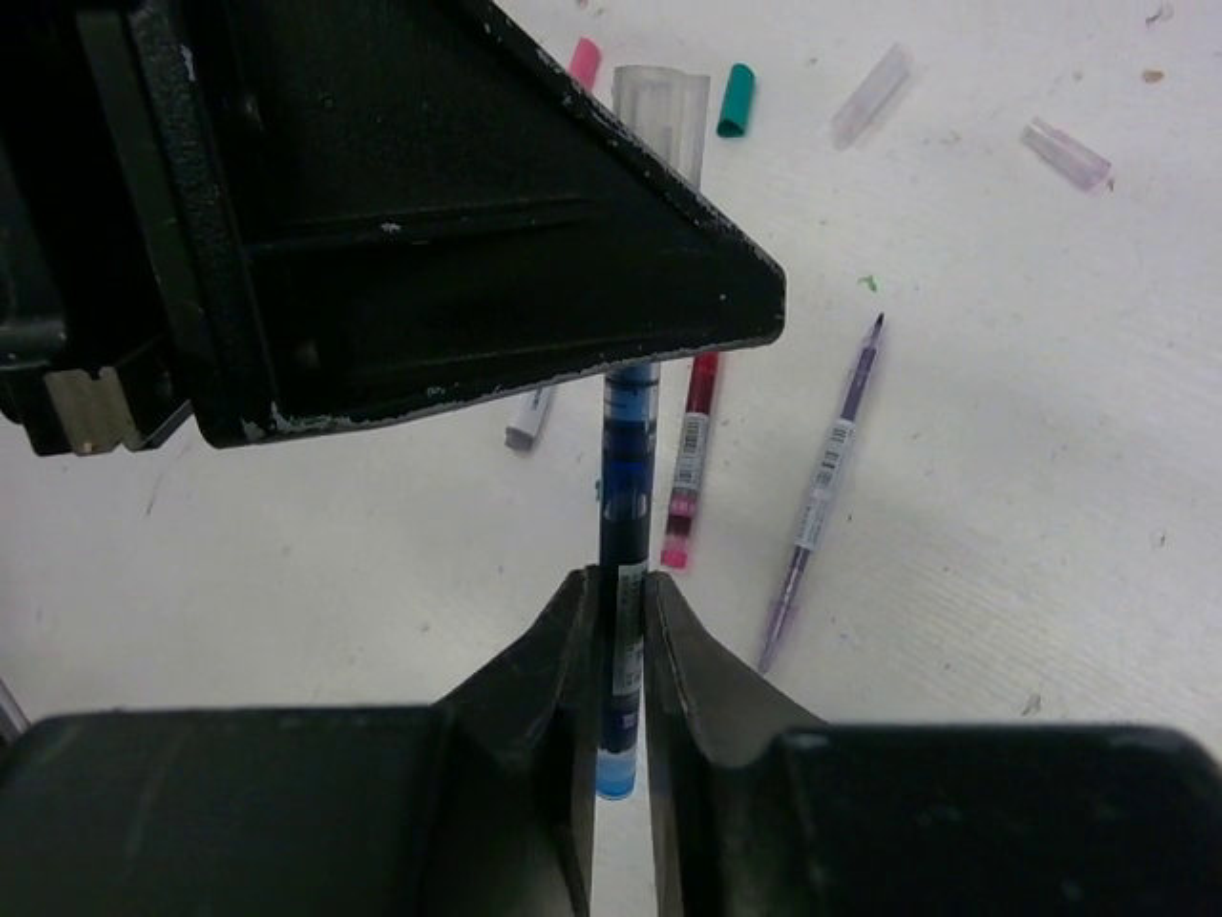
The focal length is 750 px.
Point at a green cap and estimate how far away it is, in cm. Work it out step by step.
Position in the image: (734, 98)
Edges: (731, 136), (745, 65)
Size in pixels = sqrt((745 - 731)^2 + (136 - 65)^2) = 72 px
Real size: about 3.3 cm
Depth = focal length * real size / size in pixels = 750 * 3.3 / 72 = 34.4 cm
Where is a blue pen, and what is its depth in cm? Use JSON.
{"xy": [625, 507], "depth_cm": 14.0}
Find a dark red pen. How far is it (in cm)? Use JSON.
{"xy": [692, 449], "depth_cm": 28.3}
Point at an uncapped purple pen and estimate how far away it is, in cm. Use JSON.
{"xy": [825, 470], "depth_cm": 26.4}
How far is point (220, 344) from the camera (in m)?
0.087
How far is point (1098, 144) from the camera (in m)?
0.274
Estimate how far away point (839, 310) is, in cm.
28.8
